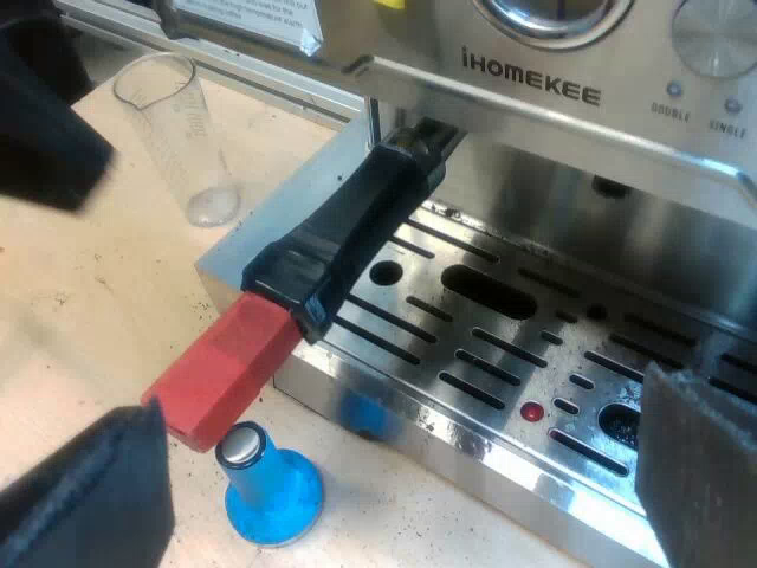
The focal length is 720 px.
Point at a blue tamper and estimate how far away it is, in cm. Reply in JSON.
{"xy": [272, 485], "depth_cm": 35.1}
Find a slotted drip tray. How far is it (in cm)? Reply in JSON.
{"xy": [497, 344], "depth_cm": 37.2}
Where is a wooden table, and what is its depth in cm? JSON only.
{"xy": [94, 308], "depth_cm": 49.0}
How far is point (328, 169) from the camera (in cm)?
47.5
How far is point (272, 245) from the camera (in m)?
0.233
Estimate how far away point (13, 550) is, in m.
0.068
